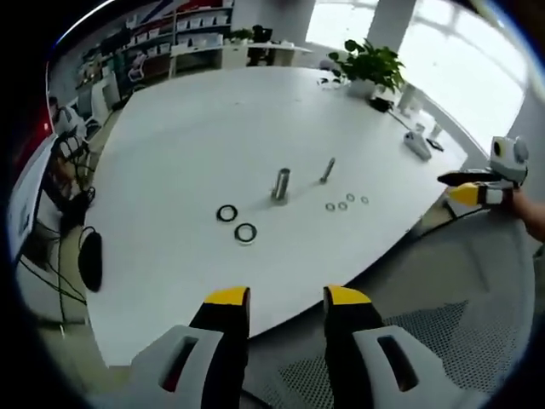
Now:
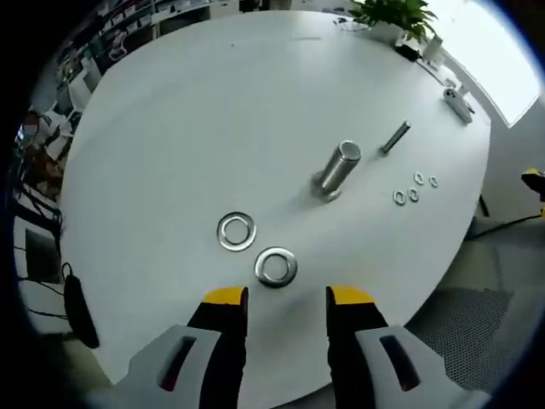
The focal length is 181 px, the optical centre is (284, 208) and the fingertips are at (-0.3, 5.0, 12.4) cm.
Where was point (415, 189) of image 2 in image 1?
[346, 203]
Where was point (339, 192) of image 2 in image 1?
[287, 199]
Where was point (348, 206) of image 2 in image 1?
[293, 208]
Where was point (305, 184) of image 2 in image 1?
[268, 193]
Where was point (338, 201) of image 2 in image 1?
[287, 205]
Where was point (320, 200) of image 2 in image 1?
[276, 203]
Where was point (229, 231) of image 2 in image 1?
[224, 213]
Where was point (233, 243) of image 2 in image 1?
[225, 219]
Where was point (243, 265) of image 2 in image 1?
[229, 231]
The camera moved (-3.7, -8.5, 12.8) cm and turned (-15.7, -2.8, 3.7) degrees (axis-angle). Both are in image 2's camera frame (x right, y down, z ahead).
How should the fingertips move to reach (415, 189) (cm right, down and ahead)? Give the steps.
Same point in image 1: (346, 203)
Lens distortion: too large to triangulate
Estimated depth ≈ 19.2 cm
Right of the camera ≈ 17.4 cm
Down from the camera ≈ -2.5 cm
Offset = (right, down, depth) − fingertips = (17.4, -2.5, 19.2) − (-0.3, 5.0, 12.4) = (17.7, -7.5, 6.8) cm
Between the fingers? no
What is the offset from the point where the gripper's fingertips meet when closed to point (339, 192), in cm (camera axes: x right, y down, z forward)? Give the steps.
Same point in image 1: (287, 199)
Lens distortion: small
Corrected for the turn = (287, 199) rotated by (15.7, 2.8, -3.7) degrees = (294, 147)
Parallax in x = 294 − 339 = -45 px
Pixels from centre = 294 − 284 = 10 px
Depth = (focal length × move right − pixels from centre × move ahead) / parallax = (181 × (-3.7) − 10 × 12.8) / (-45) = (-669.7 − 128) / (-45) = -797.7 / (-45) = 17.7 cm
Right of the camera ≈ 5.6 cm
Down from the camera ≈ -1.5 cm
Offset = (right, down, depth) − fingertips = (5.6, -1.5, 17.7) − (-0.3, 5.0, 12.4) = (5.9, -6.5, 5.3) cm
Between the fingers? no
